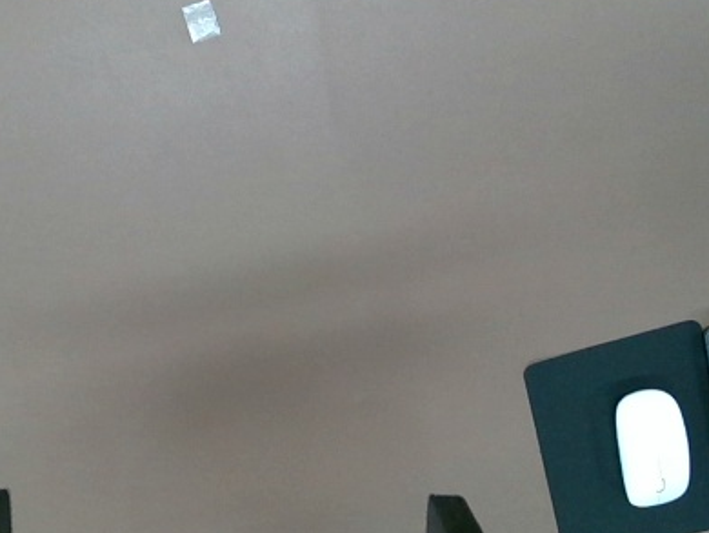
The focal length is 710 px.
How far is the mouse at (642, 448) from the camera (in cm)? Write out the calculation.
Real size ~ 6.1 cm
Opposite edges: (618, 451), (687, 443)
Size in pixels = sqrt((687 - 618)**2 + (451 - 443)**2) = 69 px
Depth = focal length * real size / size in pixels = 710 * 6.1 / 69 = 62.8 cm
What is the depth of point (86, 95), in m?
0.583
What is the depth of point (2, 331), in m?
0.617
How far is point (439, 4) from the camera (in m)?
0.574
